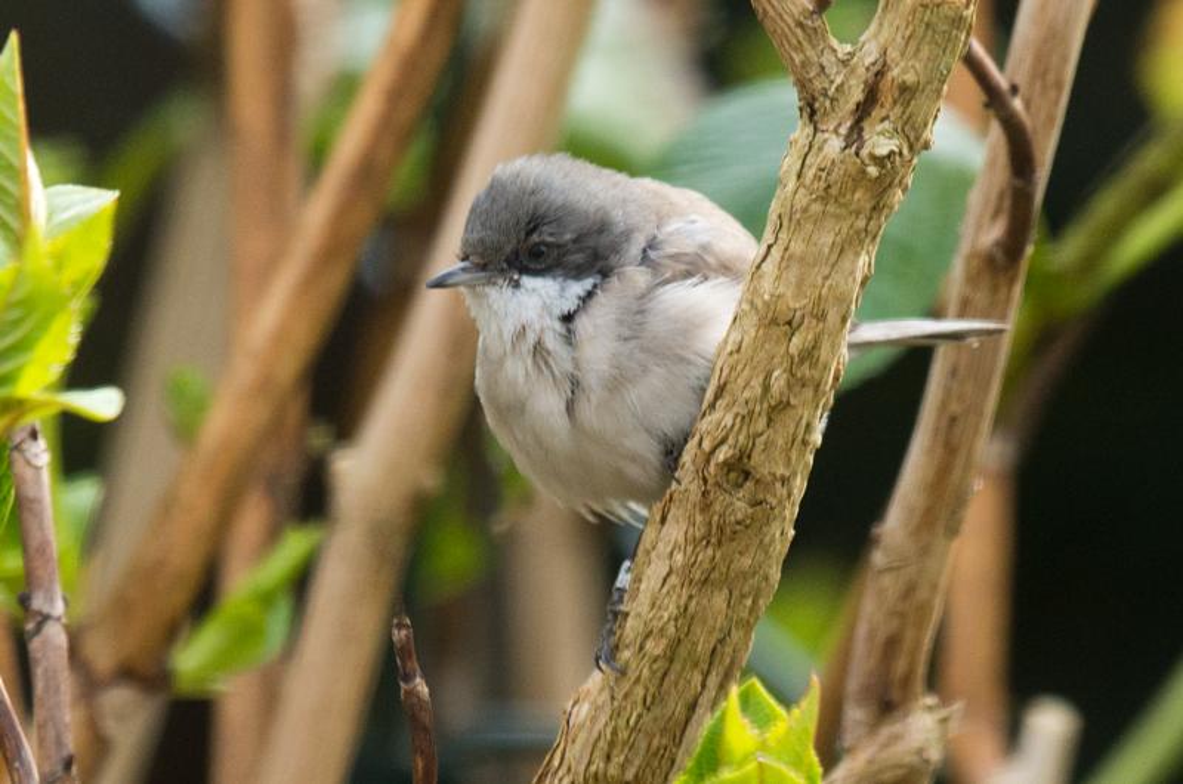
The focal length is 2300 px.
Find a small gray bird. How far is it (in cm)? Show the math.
Location: (609, 324)
Endpoints: (454, 267), (991, 333)
Size in the image = √((991 - 454)² + (333 - 267)²) = 541 px
True size ≈ 11.5 cm
Depth = focal length · true size / size in the image = 2300 · 11.5 / 541 = 48.9 cm
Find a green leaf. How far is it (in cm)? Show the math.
Location: (754, 166)
Endpoints: (689, 124), (950, 255)
Size in the image = √((950 - 689)² + (255 - 124)²) = 292 px
True size ≈ 6.2 cm
Depth = focal length · true size / size in the image = 2300 · 6.2 / 292 = 48.8 cm
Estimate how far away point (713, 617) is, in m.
0.365
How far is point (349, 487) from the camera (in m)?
0.487
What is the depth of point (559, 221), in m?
0.516
